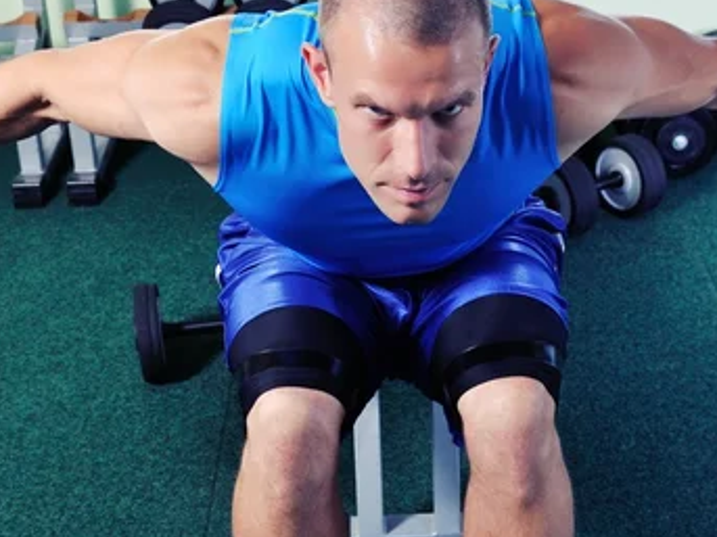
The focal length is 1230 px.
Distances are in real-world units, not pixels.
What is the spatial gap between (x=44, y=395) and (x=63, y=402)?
0.14 feet

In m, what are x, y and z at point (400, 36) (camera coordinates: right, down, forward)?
(0.04, -0.23, 1.20)

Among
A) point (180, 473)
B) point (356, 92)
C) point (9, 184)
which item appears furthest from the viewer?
point (9, 184)

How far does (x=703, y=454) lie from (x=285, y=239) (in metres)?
0.90

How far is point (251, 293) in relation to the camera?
1534 millimetres

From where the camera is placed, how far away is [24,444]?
2.11m

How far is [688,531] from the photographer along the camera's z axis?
1.87 meters

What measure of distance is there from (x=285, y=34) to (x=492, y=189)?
304 millimetres

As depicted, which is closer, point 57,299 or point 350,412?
point 350,412

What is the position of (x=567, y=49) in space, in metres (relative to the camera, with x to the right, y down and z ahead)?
(0.25, -0.26, 1.46)

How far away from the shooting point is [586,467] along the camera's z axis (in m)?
2.02

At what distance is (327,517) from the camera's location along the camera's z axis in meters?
1.44

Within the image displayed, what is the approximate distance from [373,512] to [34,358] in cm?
85

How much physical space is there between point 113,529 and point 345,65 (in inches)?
38.2

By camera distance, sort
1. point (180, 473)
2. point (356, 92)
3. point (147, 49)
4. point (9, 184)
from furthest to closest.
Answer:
point (9, 184), point (180, 473), point (147, 49), point (356, 92)

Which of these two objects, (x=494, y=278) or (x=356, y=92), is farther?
(x=494, y=278)

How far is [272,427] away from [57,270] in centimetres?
139

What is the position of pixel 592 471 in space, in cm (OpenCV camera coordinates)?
(38, 33, 201)

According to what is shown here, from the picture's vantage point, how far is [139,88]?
1.46 meters

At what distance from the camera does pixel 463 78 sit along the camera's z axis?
4.03 ft

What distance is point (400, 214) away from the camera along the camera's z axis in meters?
1.32

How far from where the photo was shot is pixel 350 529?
5.52ft

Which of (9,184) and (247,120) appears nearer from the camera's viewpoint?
(247,120)
